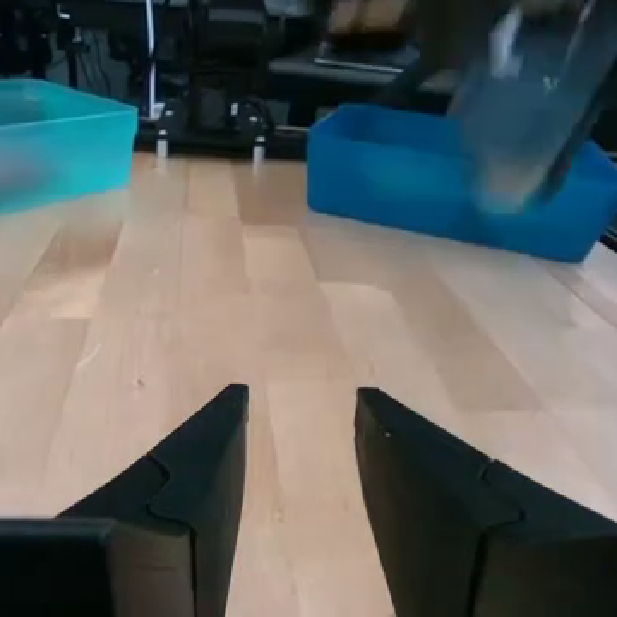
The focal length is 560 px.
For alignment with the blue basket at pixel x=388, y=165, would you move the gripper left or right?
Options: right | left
right
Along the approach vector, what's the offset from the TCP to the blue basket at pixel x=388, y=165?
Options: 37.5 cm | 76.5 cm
37.5 cm
